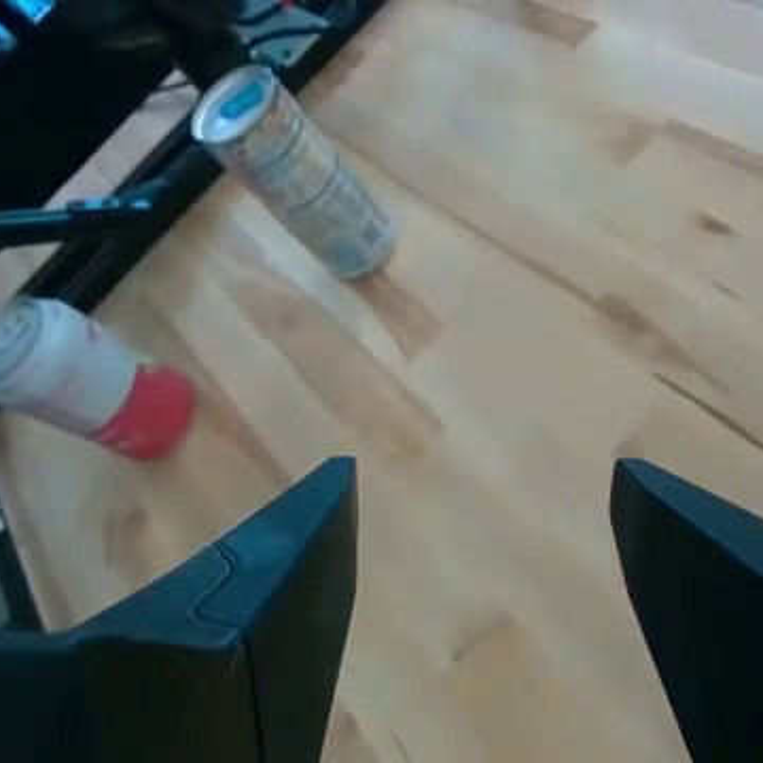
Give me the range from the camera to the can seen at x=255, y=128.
35 centimetres from the camera.
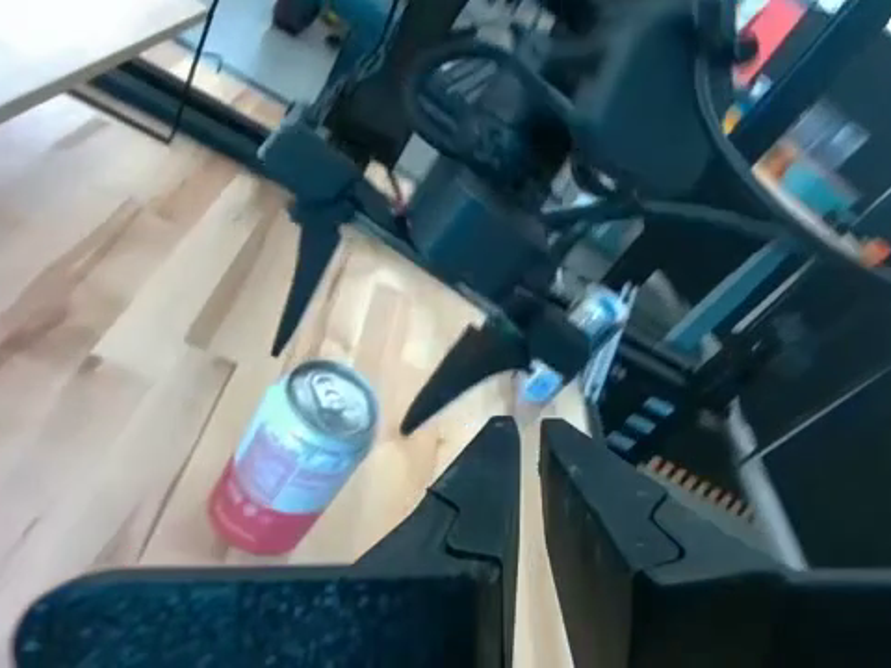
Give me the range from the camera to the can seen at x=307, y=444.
31 centimetres from the camera.
